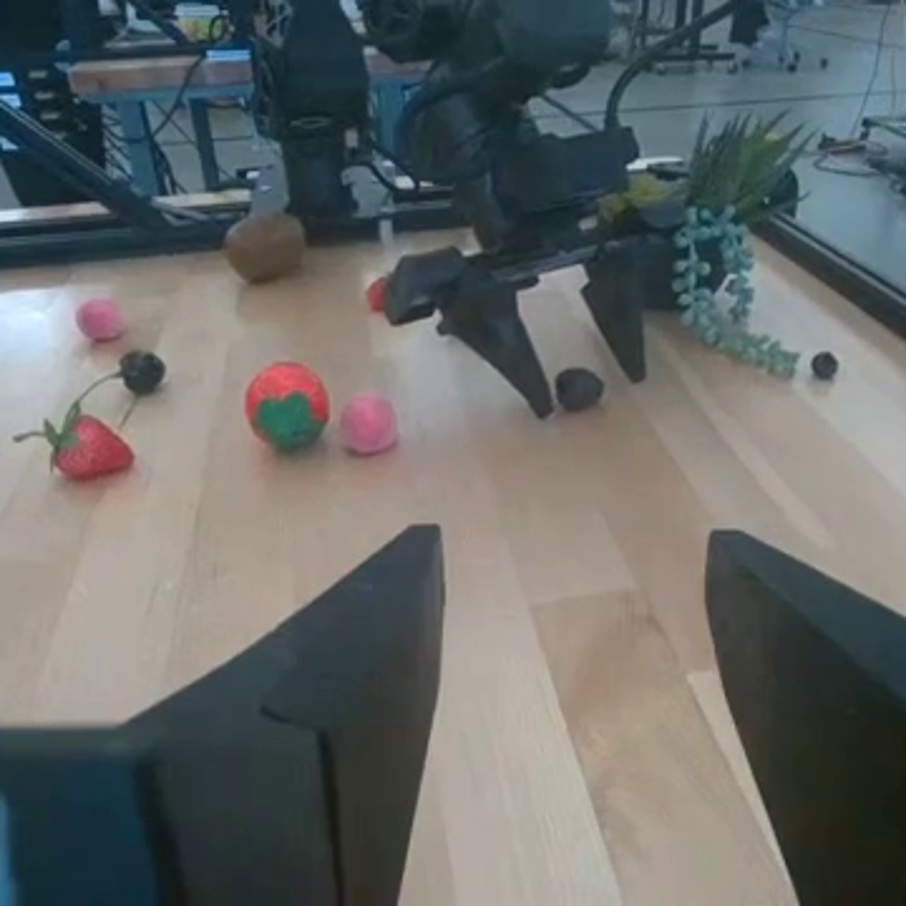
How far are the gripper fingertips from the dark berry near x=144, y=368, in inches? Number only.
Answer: 16.7
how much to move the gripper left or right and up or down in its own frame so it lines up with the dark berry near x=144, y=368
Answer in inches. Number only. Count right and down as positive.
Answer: [-8.3, 2.6]
